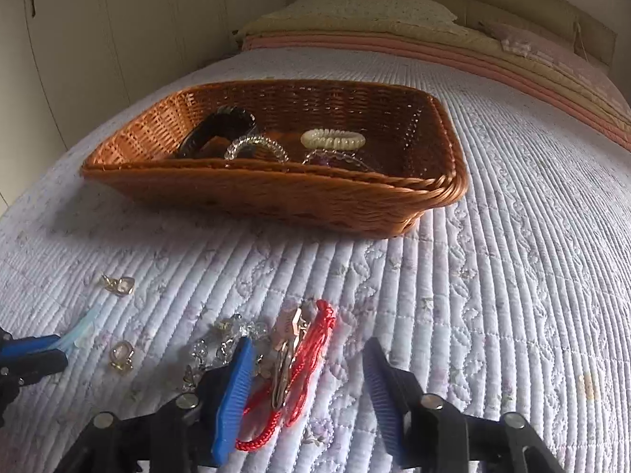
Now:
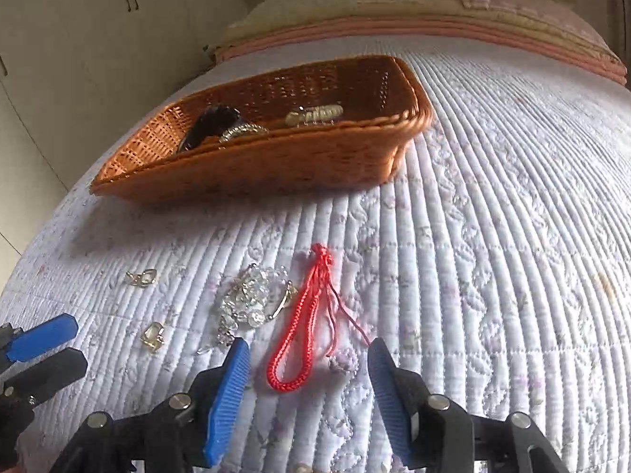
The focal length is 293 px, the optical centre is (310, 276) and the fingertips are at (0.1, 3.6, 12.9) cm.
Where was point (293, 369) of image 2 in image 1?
[266, 430]
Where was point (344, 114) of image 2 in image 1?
[366, 146]
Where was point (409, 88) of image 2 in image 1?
[446, 141]
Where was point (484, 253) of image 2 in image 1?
[480, 339]
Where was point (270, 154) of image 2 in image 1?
[282, 186]
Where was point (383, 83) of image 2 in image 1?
[413, 120]
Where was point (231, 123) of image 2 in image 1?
[244, 130]
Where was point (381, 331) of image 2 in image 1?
[362, 407]
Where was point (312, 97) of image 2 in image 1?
[335, 117]
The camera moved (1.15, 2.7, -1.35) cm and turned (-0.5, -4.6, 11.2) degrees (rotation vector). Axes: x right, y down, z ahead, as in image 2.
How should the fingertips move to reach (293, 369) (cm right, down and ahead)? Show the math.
In image 1: (266, 430)
Lens distortion: too large to triangulate
Depth ≈ 13.5 cm
Right of the camera ≈ -0.8 cm
Down from the camera ≈ 4.5 cm
From the fingertips = (right, down, depth) - fingertips = (-0.8, 4.5, 13.5) - (0.1, 3.6, 12.9) = (-0.9, 0.9, 0.6) cm
Between the fingers? yes
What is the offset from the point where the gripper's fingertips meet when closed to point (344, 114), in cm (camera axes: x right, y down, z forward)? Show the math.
In image 1: (366, 146)
Lens distortion: too large to triangulate
Depth ≈ 26.6 cm
Right of the camera ≈ 3.5 cm
Down from the camera ≈ -16.7 cm
From the fingertips = (right, down, depth) - fingertips = (3.5, -16.7, 26.6) - (0.1, 3.6, 12.9) = (3.4, -20.3, 13.7) cm
Between the fingers? no
